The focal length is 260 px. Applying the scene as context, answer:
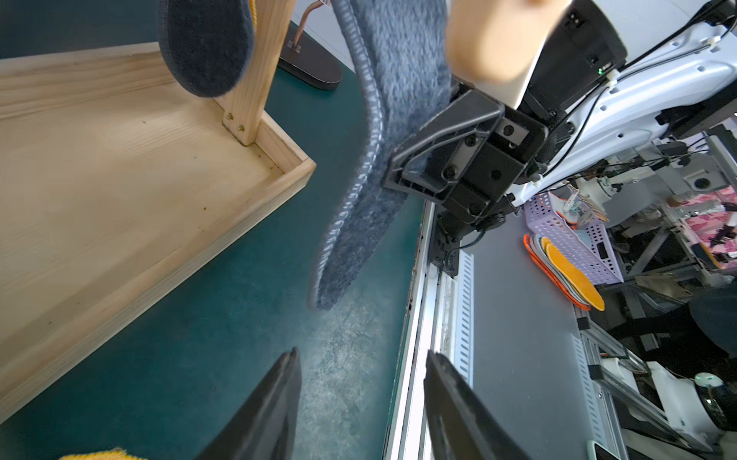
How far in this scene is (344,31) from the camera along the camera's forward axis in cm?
9.9

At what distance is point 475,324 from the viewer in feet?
1.525

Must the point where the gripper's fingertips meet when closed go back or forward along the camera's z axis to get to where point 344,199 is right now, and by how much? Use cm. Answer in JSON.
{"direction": "forward", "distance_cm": 2.3}

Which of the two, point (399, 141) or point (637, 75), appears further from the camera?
point (637, 75)

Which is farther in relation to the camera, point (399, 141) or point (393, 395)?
point (393, 395)

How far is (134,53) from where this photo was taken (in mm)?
297

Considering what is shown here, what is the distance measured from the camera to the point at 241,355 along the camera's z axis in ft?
0.883

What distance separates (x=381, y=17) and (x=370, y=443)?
0.368 m

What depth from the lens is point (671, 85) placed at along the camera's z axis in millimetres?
289

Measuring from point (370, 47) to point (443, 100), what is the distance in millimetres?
49

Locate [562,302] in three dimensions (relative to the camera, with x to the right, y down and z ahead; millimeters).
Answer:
(505, 192, 660)

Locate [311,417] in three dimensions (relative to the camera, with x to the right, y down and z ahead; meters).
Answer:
(-0.057, 0.197, 0.277)

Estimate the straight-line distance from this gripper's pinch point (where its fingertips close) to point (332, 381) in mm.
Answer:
246

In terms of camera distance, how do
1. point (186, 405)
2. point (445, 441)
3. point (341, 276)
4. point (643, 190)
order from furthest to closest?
1. point (643, 190)
2. point (186, 405)
3. point (341, 276)
4. point (445, 441)

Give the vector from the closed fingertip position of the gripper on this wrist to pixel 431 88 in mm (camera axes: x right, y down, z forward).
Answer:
(31, -110, 26)

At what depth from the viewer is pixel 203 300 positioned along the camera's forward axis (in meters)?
0.273

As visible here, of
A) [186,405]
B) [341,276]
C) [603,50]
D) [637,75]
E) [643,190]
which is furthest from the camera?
[643,190]

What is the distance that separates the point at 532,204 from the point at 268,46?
2.598ft

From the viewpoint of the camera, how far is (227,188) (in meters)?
0.336

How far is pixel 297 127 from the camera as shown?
1.491 feet

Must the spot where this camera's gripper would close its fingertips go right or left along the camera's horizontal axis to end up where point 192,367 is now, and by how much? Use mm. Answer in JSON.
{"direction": "left", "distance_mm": 164}

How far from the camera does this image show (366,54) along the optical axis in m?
0.100

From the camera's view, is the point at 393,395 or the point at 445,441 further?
the point at 393,395

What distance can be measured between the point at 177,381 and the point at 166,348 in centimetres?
3.0

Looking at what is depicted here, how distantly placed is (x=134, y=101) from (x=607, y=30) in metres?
0.476

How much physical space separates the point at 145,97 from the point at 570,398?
85.7 centimetres

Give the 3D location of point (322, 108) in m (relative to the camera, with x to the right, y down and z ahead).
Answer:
(-0.084, -0.210, 0.510)
